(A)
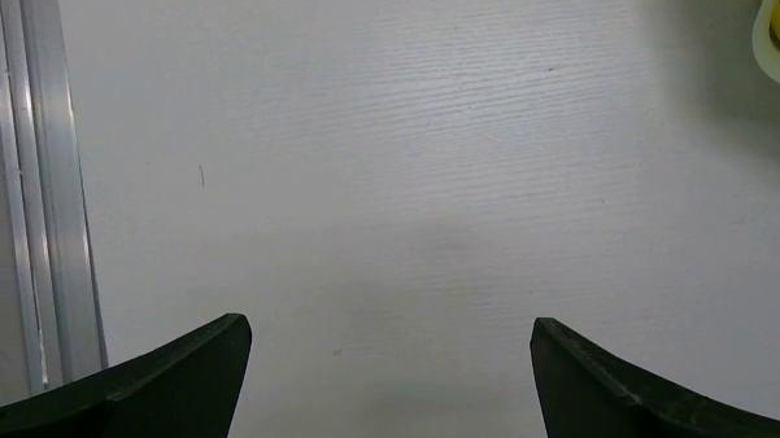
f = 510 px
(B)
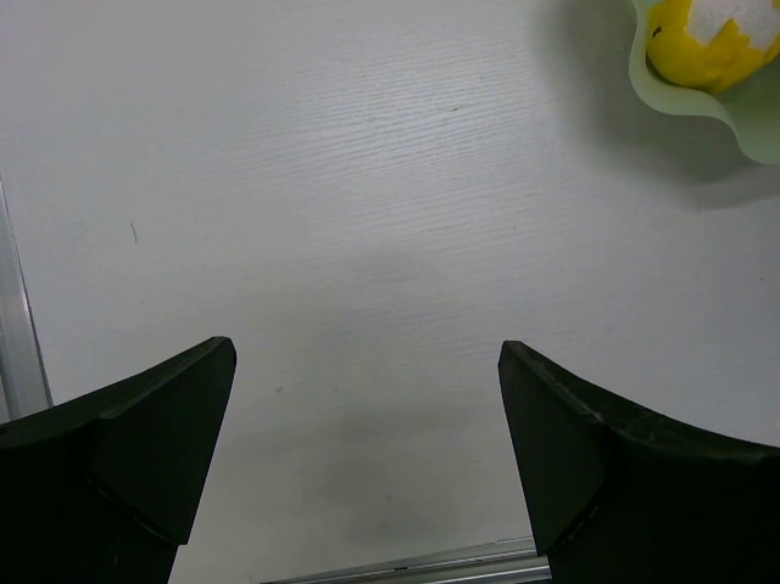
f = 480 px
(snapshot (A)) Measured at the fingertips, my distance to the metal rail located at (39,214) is thirteen inches.
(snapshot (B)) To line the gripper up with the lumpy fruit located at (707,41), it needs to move seven inches to the right.
